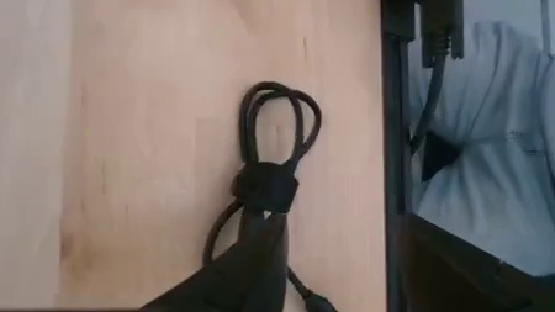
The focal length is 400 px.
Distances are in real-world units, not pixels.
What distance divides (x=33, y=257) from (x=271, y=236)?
3.72 inches

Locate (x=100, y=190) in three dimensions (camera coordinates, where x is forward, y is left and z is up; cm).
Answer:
(14.9, 6.4, -1.3)

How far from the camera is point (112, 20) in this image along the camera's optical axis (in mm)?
156

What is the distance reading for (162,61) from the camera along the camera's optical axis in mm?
164

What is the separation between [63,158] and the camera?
0.145m

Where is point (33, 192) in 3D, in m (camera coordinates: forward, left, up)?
(0.140, 0.081, -0.013)

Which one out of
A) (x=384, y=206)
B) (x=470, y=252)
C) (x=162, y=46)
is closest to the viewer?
(x=470, y=252)

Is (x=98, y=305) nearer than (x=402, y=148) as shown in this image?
Yes

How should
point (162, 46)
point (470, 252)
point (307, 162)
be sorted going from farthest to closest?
1. point (307, 162)
2. point (162, 46)
3. point (470, 252)

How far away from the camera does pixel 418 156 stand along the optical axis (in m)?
0.228

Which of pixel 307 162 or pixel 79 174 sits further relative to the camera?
pixel 307 162

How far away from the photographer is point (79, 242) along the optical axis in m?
0.145

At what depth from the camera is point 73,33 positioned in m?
0.150

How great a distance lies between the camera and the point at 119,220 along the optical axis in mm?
151

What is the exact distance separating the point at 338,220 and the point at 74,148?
0.119 m

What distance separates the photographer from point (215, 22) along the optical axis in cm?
17.6

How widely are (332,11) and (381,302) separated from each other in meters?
0.155

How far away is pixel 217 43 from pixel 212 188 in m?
0.062

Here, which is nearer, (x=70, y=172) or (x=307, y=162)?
(x=70, y=172)

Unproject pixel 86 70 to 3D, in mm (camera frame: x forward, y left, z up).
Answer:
(151, 69, 31)

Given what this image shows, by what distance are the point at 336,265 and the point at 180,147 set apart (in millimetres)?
94

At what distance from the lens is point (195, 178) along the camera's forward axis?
16.6cm
